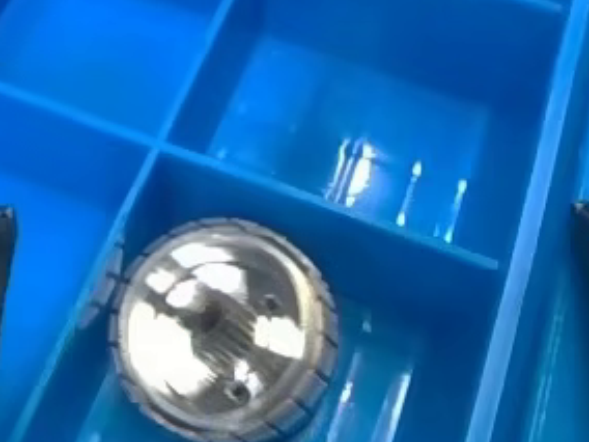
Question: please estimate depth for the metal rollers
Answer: Estimated at 12.5 centimetres.

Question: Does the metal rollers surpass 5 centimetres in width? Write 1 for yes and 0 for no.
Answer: 0

